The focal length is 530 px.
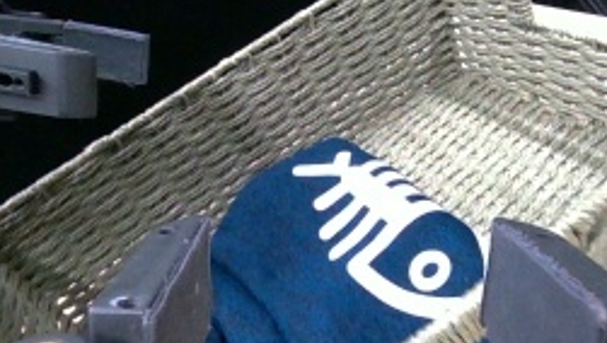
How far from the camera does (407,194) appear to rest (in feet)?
0.942

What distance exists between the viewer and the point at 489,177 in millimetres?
356

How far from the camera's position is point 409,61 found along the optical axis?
1.409ft

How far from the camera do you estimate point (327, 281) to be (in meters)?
0.270

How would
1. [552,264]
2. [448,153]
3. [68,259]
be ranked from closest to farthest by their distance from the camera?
1. [552,264]
2. [68,259]
3. [448,153]

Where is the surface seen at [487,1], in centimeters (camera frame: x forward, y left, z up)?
(38.2, -12.9, 11.9)

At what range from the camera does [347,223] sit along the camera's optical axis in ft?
0.982

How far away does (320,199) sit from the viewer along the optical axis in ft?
1.047

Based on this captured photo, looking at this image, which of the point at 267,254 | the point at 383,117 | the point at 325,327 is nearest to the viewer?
the point at 325,327

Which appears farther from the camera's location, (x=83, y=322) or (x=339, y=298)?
(x=83, y=322)

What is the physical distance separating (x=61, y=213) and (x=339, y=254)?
0.191m

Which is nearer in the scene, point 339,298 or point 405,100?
point 339,298

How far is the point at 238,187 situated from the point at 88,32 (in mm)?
176

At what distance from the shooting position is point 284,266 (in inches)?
11.62

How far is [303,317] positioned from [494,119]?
0.227m

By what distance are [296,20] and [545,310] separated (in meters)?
0.320

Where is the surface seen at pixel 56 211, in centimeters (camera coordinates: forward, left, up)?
(34.3, 16.3, -2.7)

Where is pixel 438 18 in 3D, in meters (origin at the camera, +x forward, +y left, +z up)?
(0.427, -0.107, 0.120)

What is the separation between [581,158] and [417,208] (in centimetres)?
13.6

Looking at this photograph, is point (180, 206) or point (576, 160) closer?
point (576, 160)

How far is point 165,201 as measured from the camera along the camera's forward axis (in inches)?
14.85

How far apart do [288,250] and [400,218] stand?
0.228ft

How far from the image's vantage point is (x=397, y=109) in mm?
446
